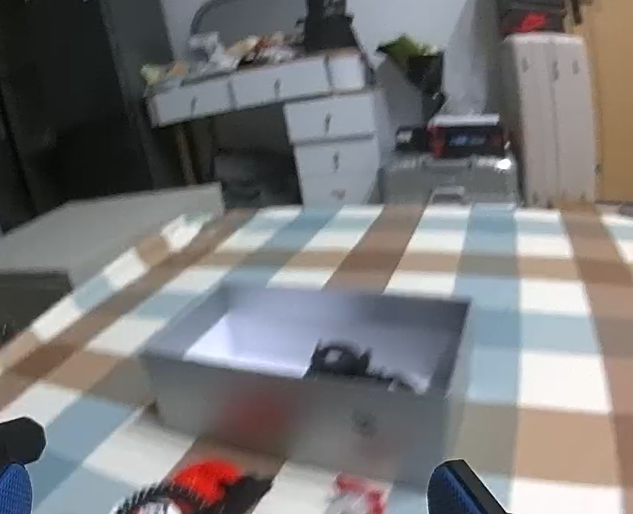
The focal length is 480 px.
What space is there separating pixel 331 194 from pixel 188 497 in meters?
1.728

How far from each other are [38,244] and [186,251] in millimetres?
255

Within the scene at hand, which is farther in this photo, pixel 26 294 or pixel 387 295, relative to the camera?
pixel 26 294

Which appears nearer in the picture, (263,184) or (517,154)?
(517,154)

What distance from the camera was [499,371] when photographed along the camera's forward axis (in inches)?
12.03

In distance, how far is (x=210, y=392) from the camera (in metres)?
0.253

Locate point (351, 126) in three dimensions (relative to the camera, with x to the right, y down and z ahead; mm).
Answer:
(142, -493, 1764)

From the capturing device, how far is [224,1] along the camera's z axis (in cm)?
204.5

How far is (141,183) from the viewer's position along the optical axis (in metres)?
2.075

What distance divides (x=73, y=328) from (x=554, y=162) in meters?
1.605

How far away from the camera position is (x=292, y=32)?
6.638ft

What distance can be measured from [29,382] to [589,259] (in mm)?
566

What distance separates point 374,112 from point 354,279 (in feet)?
4.683

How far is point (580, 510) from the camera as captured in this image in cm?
18.8

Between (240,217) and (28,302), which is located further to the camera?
(240,217)

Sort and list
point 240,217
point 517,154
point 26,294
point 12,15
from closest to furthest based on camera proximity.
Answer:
1. point 26,294
2. point 240,217
3. point 517,154
4. point 12,15

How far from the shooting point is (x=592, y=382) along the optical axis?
0.909 ft

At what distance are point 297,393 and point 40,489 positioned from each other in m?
0.178

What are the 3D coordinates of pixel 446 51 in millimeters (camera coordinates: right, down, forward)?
(607, -922, 1958)

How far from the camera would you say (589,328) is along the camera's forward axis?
33.7 centimetres

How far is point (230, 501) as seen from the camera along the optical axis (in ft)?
0.683

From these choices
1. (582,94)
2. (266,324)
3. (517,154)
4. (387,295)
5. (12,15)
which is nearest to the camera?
(387,295)

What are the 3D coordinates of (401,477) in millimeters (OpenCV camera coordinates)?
(47, 109, 222)
